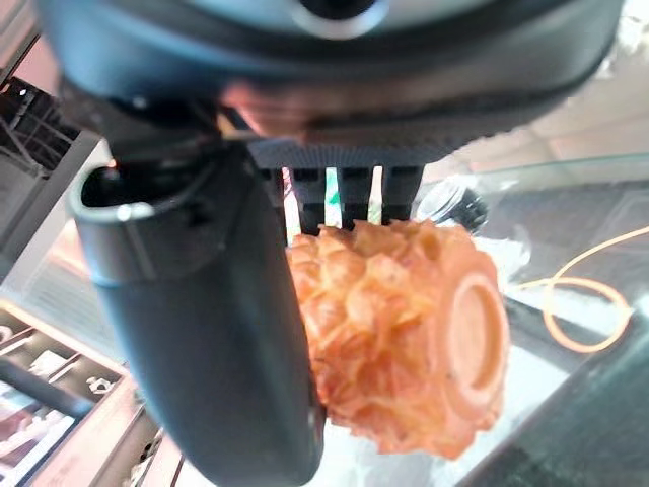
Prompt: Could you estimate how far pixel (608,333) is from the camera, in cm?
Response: 21.7 centimeters

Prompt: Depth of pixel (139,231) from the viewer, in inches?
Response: 1.9 inches

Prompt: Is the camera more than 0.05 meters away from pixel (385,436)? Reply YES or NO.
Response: YES

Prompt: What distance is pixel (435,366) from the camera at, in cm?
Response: 9.6 centimeters

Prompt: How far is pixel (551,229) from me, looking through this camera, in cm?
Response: 32.5 centimeters

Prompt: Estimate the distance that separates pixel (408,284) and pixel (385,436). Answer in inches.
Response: 1.9 inches

